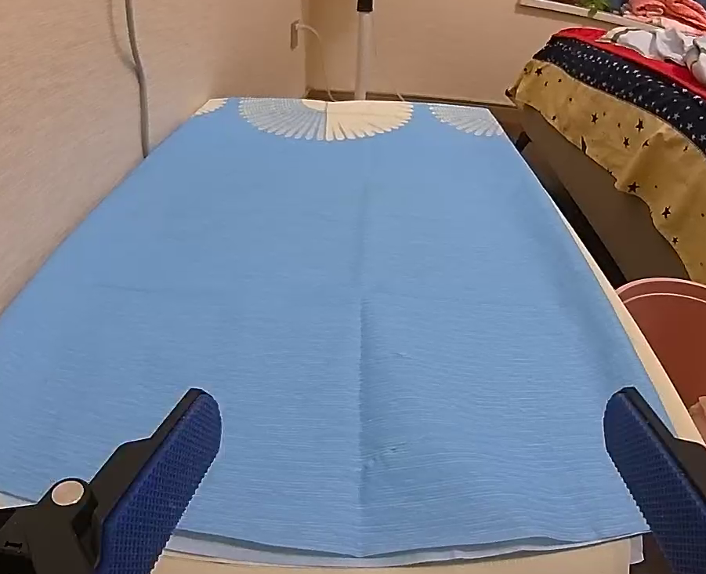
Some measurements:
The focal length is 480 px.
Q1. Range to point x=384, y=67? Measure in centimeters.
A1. 160.0 centimeters

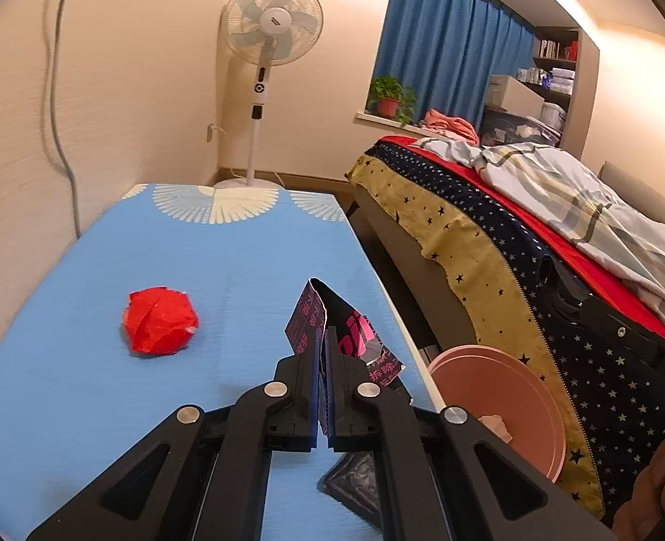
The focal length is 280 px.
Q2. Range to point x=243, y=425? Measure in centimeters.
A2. 6.2 centimeters

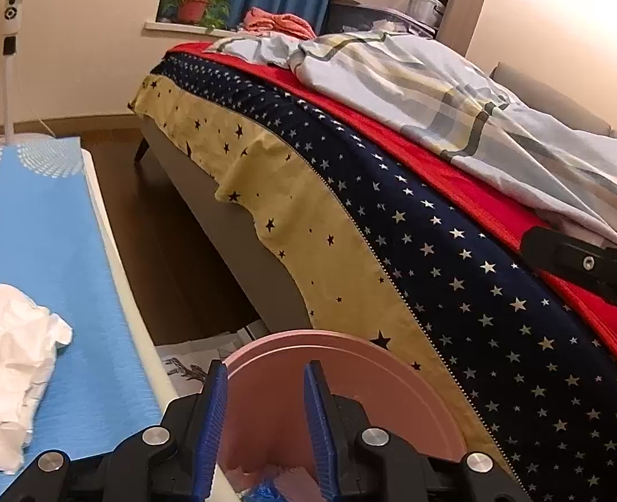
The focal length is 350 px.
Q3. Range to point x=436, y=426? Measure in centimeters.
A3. 29.9 centimeters

